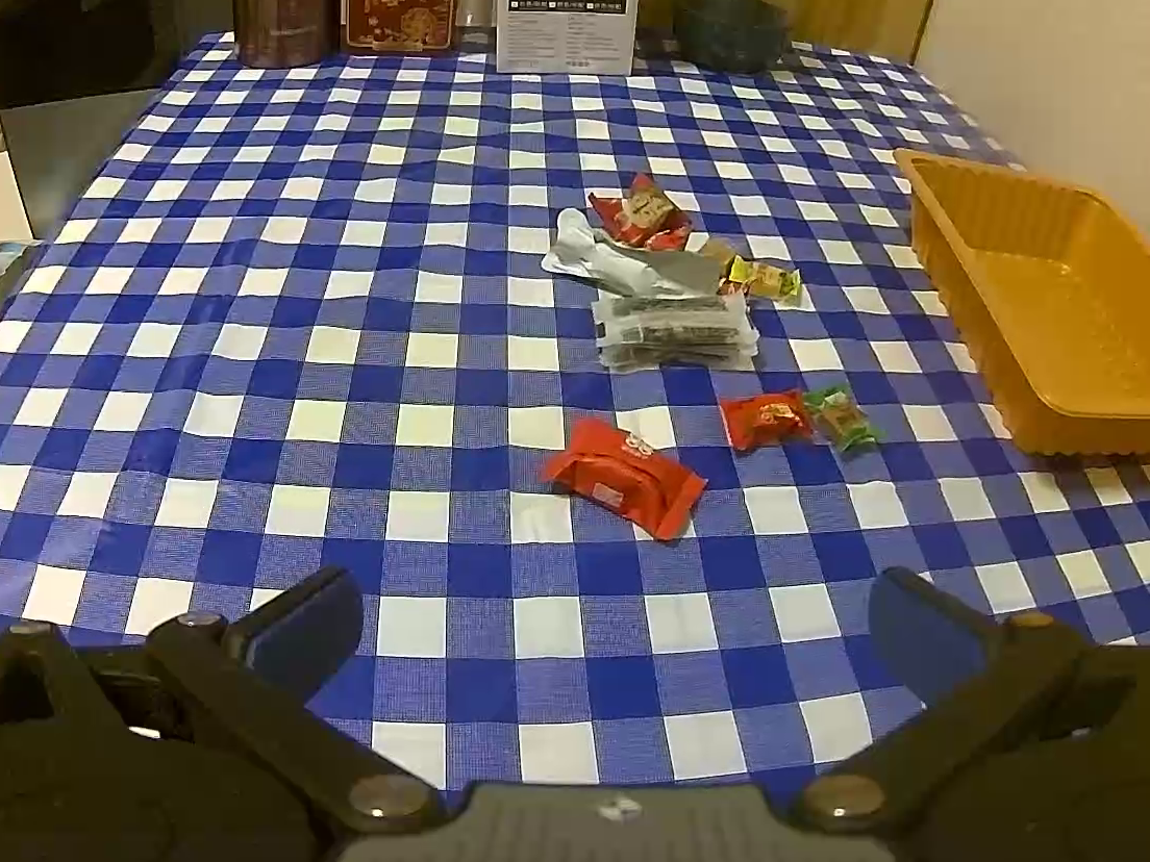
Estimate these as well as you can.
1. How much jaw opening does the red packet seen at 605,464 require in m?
0.034 m.
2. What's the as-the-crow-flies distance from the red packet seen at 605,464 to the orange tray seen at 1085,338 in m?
0.389 m.
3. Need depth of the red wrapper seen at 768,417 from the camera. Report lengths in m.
0.380 m.
